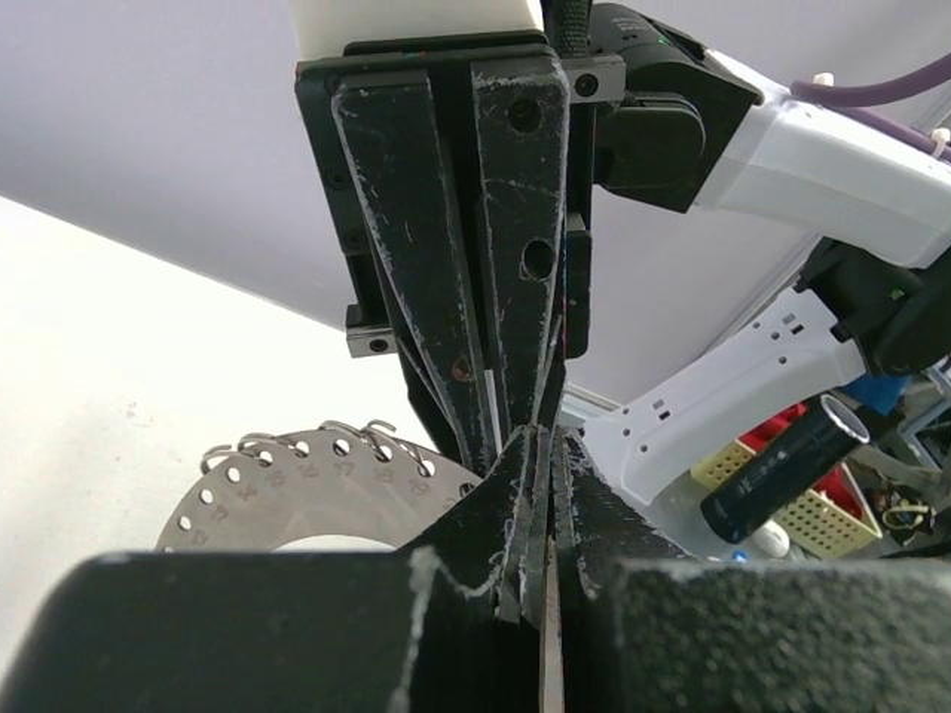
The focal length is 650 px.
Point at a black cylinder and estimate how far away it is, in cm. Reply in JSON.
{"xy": [823, 437], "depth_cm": 70.4}
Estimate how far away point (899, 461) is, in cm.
329.6
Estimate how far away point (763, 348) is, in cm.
43.3
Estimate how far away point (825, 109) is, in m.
0.312
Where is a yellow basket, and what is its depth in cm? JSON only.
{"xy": [823, 528], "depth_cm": 85.7}
